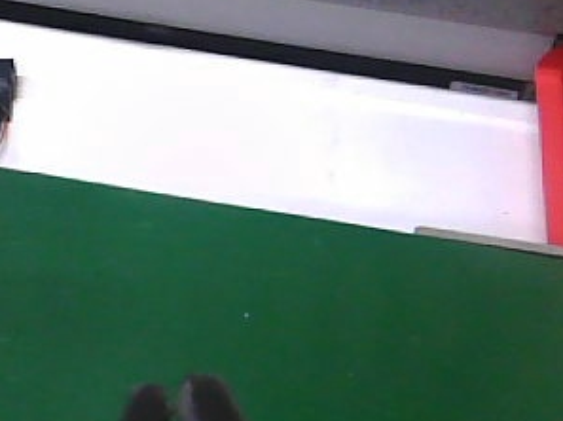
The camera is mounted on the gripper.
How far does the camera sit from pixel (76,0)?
55.0 cm
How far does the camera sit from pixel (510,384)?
35.3 cm
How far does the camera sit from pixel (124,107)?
52.0 cm
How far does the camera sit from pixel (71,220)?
37.7 cm
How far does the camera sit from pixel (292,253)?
37.9 cm
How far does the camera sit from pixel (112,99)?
52.3 cm
